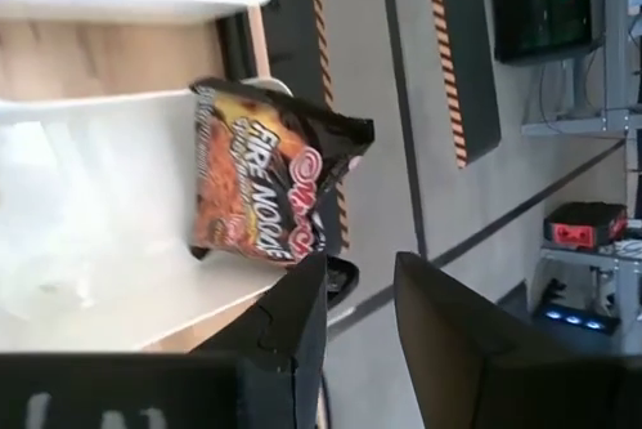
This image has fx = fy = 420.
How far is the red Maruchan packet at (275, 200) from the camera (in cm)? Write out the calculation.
Physical span ≈ 10.5 cm
Opposite edges: (270, 260), (284, 95)
Span in pixels = √((284 − 270)² + (260 − 95)²) = 166 px
Distance = focal length × physical span / span in pixels = 420 × 10.5 / 166 = 26.6 cm
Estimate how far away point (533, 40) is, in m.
2.205
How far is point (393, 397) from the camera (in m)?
1.858
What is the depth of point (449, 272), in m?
2.119
